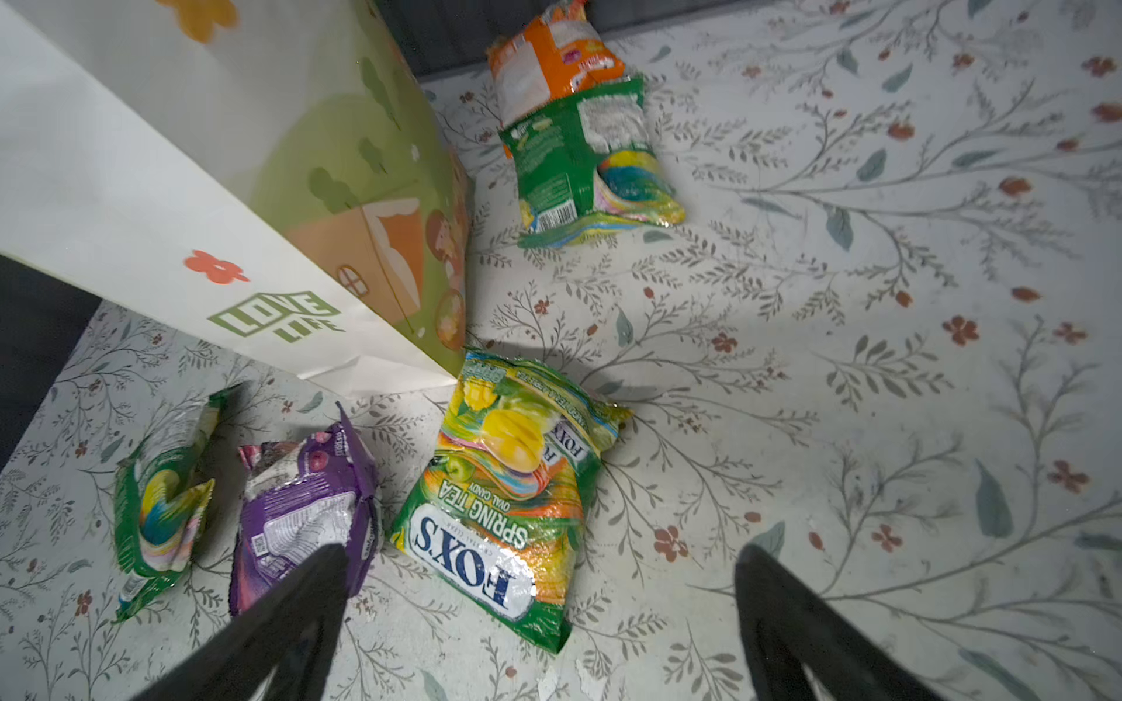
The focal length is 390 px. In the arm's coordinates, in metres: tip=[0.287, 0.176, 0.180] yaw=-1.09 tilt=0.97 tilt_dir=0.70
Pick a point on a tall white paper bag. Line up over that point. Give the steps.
Tall white paper bag: pixel (121, 181)
Spot straight below the gripper: (619, 560)
Gap right in the image ≈ -0.149 m
Gap up in the image ≈ 0.119 m
Image right, in the arm's axes = (cos(yaw), sin(yaw)) = (cos(-1.09), sin(-1.09)) = (0.462, -0.887)
Image up, in the arm's axes = (-sin(yaw), cos(yaw)) = (0.887, 0.462)
Move = gap right · image right + gap up · image up = -0.149 · (0.462, -0.887) + 0.119 · (0.887, 0.462) = (0.037, 0.187) m
Goal = tip + move = (0.287, 0.176) + (0.037, 0.187) = (0.324, 0.363) m
Distance to move = √(0.037² + 0.187²) = 0.191 m
Lined up to begin with (within 0.02 m)? 0.191 ≥ 0.02, so no
